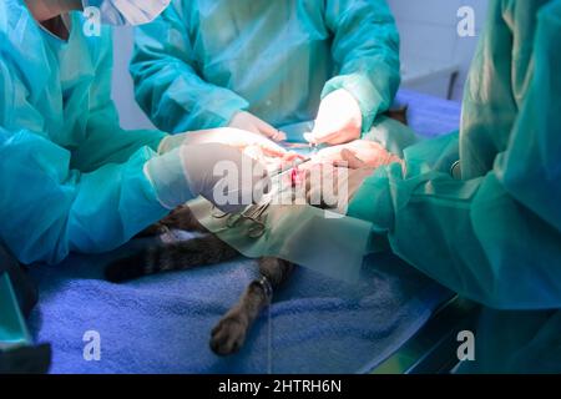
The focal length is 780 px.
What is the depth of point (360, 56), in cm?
142.6
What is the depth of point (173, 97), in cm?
137.9
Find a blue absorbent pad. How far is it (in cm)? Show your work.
Location: (206, 298)
Opposite edges: (30, 321), (449, 294)
Span in the image = sqrt((449 - 30)^2 + (321 - 294)^2) = 420 px
Real span ≈ 52.0 cm
Distance = focal length * real span / span in the image = 780 * 52.0 / 420 = 96.6 cm
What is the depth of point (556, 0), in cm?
77.1
